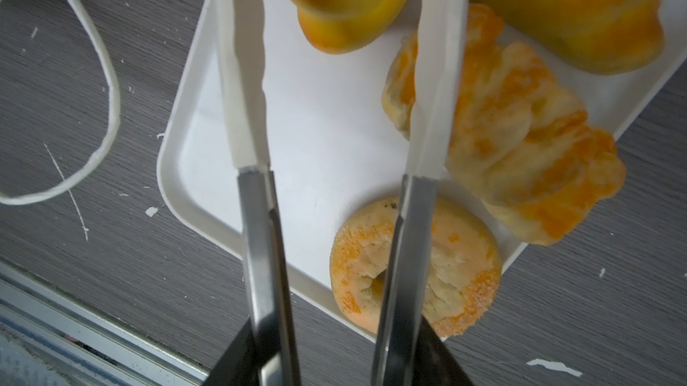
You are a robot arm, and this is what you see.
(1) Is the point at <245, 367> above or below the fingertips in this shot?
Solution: In the shot, the point at <245, 367> is below the fingertips.
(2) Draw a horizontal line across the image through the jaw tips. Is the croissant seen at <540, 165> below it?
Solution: No.
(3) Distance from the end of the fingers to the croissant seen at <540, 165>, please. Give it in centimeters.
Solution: Around 10.0 cm, I'd say.
